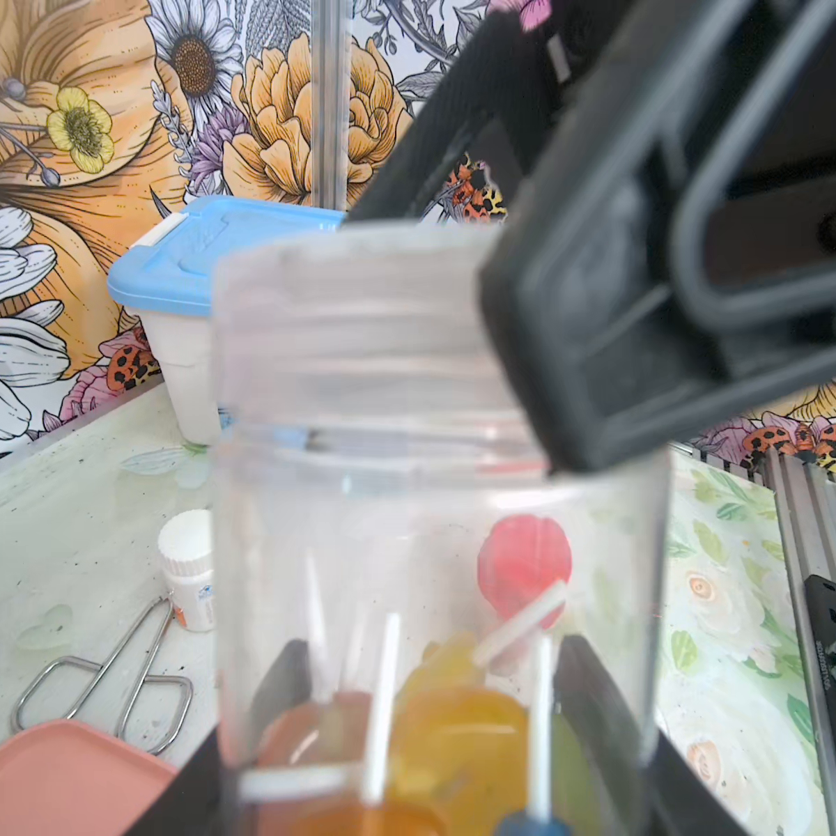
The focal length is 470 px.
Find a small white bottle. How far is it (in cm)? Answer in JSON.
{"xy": [184, 535], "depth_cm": 32.6}
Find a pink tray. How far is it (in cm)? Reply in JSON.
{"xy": [64, 779], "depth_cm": 28.1}
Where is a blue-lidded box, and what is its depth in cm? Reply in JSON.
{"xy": [161, 280], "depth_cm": 38.7}
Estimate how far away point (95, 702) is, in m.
0.315
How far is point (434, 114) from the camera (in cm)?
9.8
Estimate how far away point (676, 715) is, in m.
0.362
